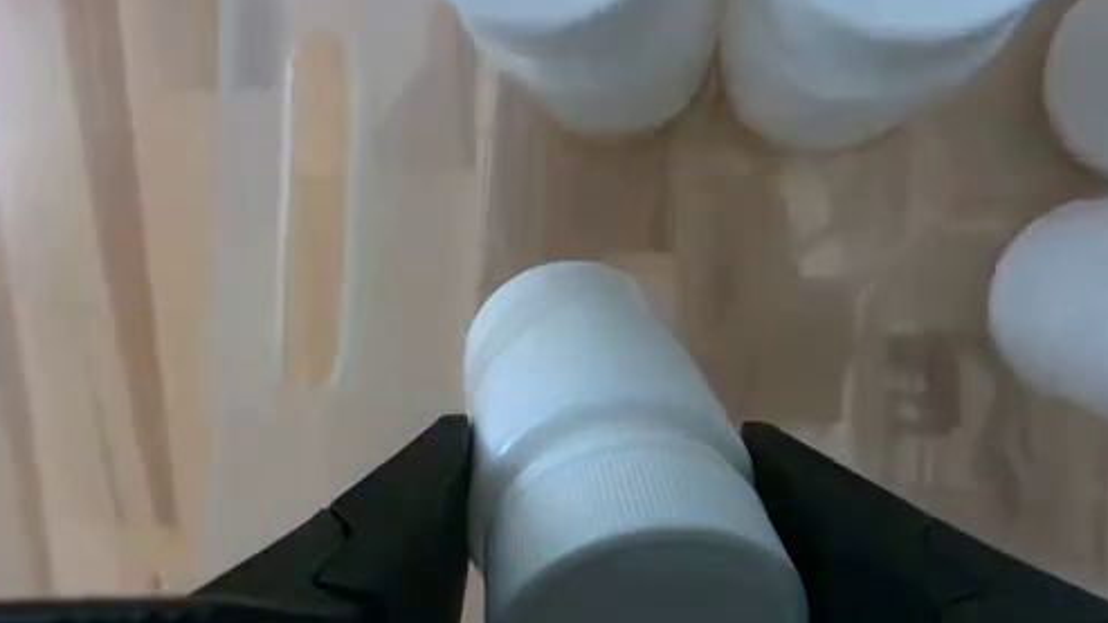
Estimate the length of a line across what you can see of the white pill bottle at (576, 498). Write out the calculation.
Real size ≈ 3.4 cm
Edge pixels: (471, 501), (756, 494)
Size in pixels = sqrt((756 - 471)^2 + (501 - 494)^2) = 285 px
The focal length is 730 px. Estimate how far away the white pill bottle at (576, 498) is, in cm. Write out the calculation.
Distance from the camera = focal length * real size / size in pixels = 730 * 3.4 / 285 = 8.7 cm
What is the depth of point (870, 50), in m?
0.087
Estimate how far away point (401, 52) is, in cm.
17.0
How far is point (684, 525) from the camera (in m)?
0.074
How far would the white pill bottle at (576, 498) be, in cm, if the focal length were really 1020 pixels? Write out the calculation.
Distance from the camera = focal length * real size / size in pixels = 1020 * 3.4 / 285 = 12.2 cm
